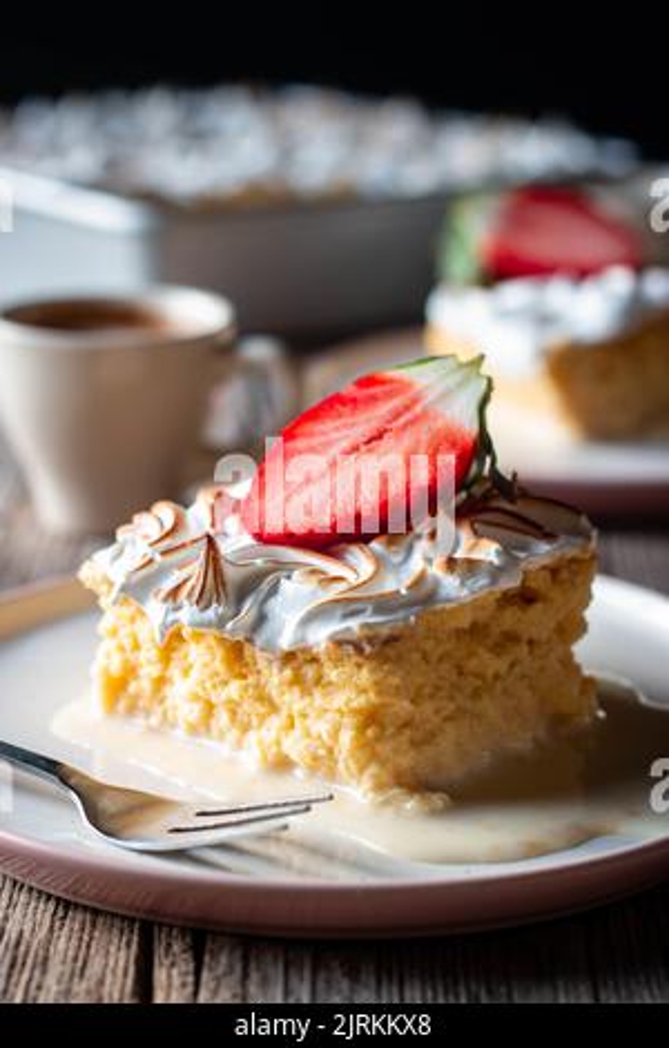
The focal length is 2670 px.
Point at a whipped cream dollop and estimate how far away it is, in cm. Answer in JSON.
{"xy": [324, 583], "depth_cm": 43.2}
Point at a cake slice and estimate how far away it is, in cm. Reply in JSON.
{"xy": [355, 609], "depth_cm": 42.6}
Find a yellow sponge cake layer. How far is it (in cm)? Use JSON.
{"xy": [369, 683], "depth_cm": 42.9}
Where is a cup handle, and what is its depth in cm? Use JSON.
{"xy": [253, 393], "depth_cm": 64.4}
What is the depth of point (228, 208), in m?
0.731
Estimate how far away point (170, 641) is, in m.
0.453
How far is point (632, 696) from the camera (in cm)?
47.0
